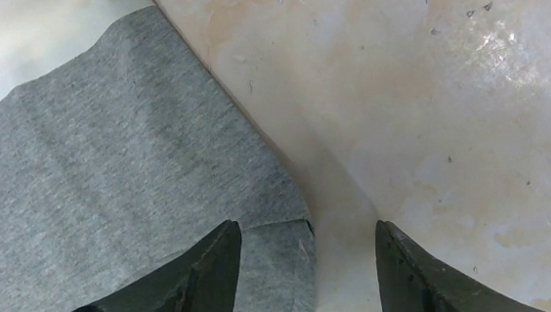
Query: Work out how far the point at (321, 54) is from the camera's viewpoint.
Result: 14.9 cm.
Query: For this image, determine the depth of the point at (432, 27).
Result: 13.8 cm.
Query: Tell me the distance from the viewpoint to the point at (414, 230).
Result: 14.6 cm.
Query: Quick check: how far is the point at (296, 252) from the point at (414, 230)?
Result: 4.4 cm.
